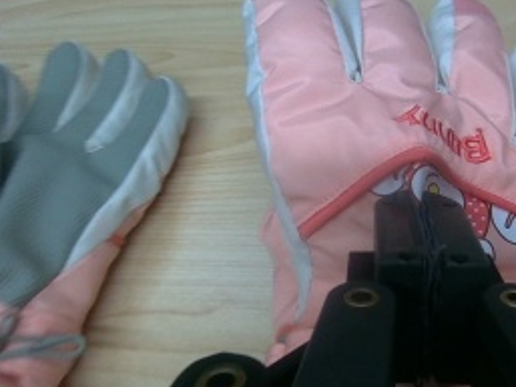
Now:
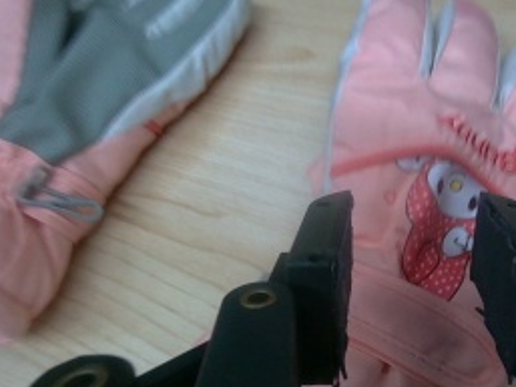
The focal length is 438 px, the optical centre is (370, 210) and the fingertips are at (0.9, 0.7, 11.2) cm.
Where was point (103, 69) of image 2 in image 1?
[51, 194]
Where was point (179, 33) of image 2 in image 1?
[122, 139]
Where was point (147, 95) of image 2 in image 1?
[105, 208]
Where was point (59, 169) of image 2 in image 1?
[26, 310]
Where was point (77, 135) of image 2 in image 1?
[40, 268]
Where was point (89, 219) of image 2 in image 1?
[72, 355]
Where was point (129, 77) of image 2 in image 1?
[82, 195]
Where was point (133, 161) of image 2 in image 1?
[102, 281]
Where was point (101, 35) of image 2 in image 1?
[39, 161]
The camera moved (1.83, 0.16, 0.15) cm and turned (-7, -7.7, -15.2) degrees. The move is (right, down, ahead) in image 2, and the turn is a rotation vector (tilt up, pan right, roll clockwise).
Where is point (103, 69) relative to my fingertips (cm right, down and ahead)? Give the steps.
In image 1: (51, 194)
Lens distortion: small
With the camera's turn undone = (51, 194) rotated by (7, 7.7, 15.2) degrees = (148, 73)
Shift in x = 148 - 103 = 45 px
Pixels from centre = 148 - 370 = -222 px
Depth = (focal length * move right - pixels from centre * move ahead) / shift = (438 * 1.83 - (-222) * 0.15) / 45 = (801.54 - (-33.3)) / 45 = 834.84 / 45 = 18.6 cm
Right of the camera ≈ -11.5 cm
Down from the camera ≈ -6.1 cm
From the fingertips = (right, down, depth) - fingertips = (-11.5, -6.1, 18.6) - (0.9, 0.7, 11.2) = (-12.4, -6.8, 7.4) cm
Between the fingers? no
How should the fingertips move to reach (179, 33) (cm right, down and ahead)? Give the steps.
In image 1: (122, 139)
Lens distortion: small
With the camera's turn undone = (122, 139) rotated by (7, 7.7, 15.2) degrees = (220, 35)
Shift in x = 220 - 179 = 41 px
Pixels from centre = 220 - 370 = -150 px
Depth = (focal length * move right - pixels from centre * move ahead) / shift = (438 * 1.83 - (-150) * 0.15) / 41 = (801.54 - (-22.5)) / 41 = 824.04 / 41 = 20.1 cm
Right of the camera = (x - centre x) * depth / focal length = (179 - 370) * 20.1 / 438 = -8.8 cm
Down from the camera = (y - centre y) * depth / focal length = (33 - 210) * 20.1 / 438 = -8.1 cm
From the fingertips = (right, down, depth) - fingertips = (-8.8, -8.1, 20.1) - (0.9, 0.7, 11.2) = (-9.7, -8.8, 8.9) cm
Between the fingers? no
